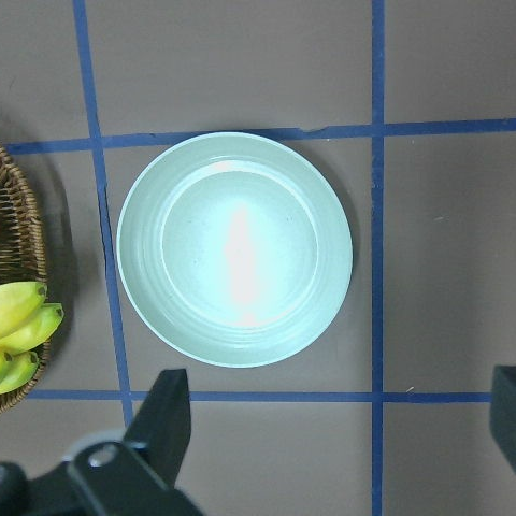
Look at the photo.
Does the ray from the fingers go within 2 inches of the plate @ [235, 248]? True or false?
False
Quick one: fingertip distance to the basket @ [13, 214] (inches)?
15.4 inches
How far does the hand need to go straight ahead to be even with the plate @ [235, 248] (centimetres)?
27.6 centimetres
